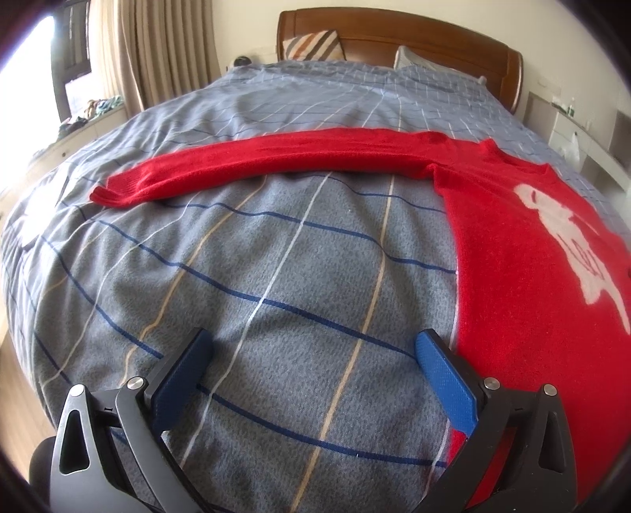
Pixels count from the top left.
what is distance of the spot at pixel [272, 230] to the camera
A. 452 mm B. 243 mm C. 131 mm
C. 131 mm
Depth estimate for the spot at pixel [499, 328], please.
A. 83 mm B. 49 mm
A. 83 mm
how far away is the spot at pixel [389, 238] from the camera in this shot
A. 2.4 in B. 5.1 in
B. 5.1 in
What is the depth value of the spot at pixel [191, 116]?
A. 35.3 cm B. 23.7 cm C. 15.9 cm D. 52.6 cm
A. 35.3 cm
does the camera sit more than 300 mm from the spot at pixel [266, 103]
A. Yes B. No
A. Yes
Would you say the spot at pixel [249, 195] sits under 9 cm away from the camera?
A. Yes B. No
B. No
